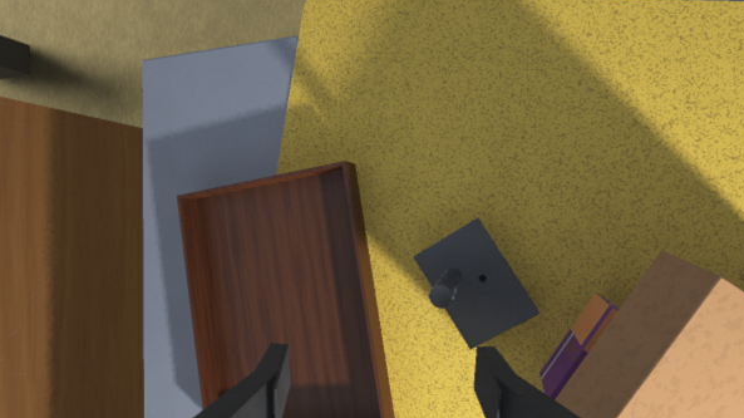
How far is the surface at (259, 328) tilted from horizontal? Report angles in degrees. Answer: around 0°
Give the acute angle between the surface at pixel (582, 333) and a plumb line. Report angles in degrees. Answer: around 0°
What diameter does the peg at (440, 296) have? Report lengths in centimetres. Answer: around 1.1 cm
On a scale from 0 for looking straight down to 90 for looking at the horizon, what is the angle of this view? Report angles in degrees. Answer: around 16°
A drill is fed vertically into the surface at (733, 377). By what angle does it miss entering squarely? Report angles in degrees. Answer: around 30°
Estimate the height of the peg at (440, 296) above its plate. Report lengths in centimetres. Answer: around 5.9 cm
